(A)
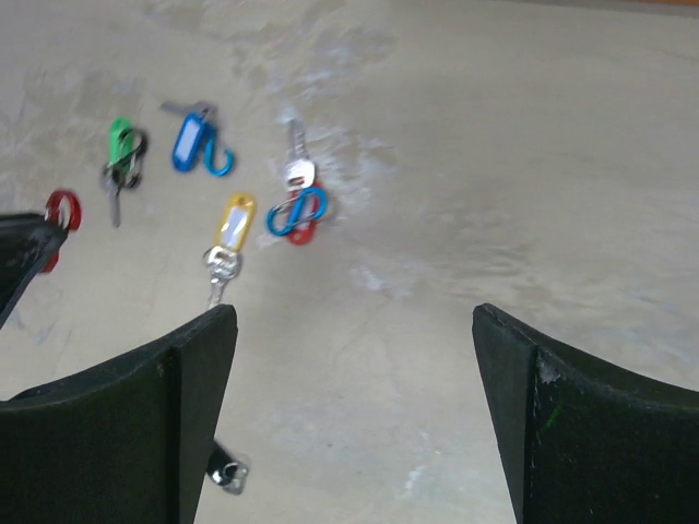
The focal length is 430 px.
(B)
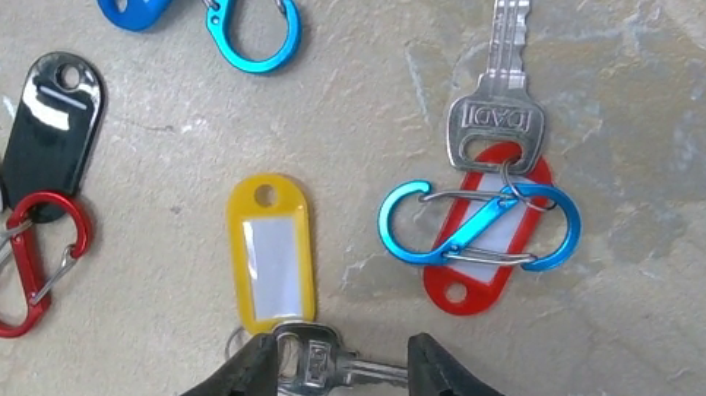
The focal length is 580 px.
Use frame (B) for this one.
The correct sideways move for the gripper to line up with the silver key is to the right.
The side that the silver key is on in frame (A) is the left.
